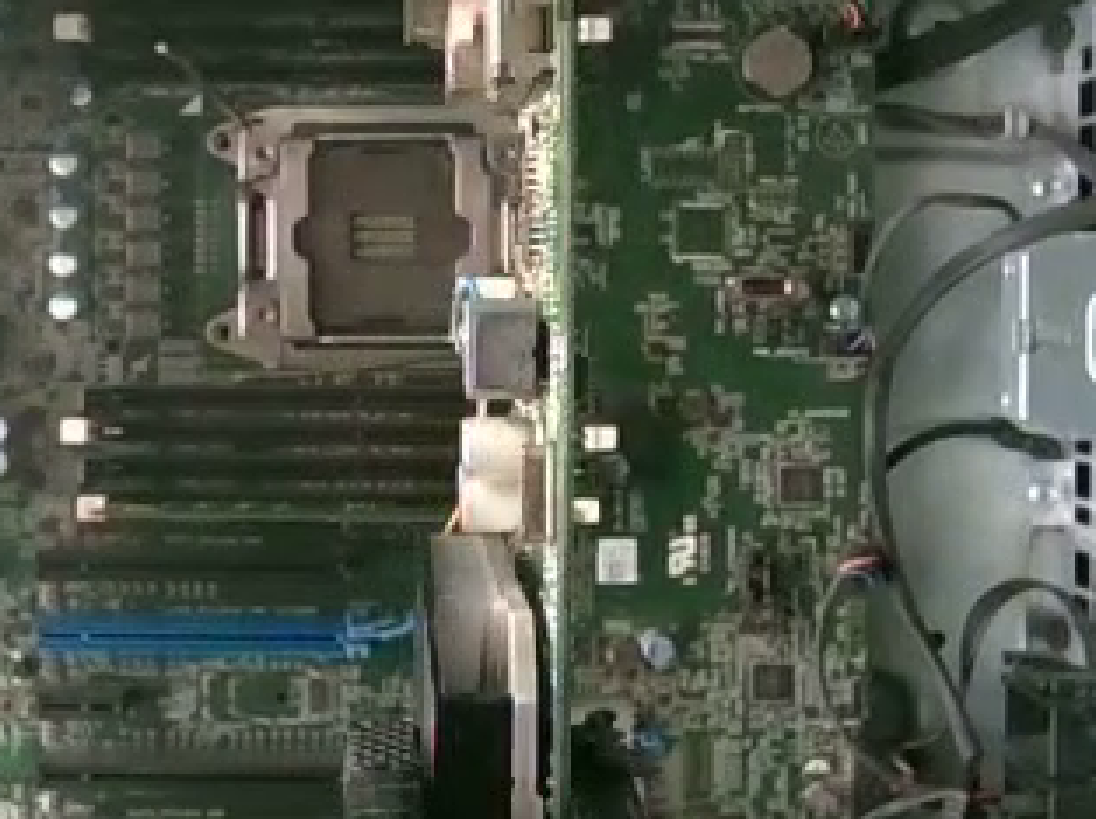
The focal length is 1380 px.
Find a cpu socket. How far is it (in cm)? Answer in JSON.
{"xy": [365, 204], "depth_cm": 40.0}
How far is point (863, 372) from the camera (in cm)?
40.2
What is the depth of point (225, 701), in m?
0.41
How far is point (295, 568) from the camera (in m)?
0.40
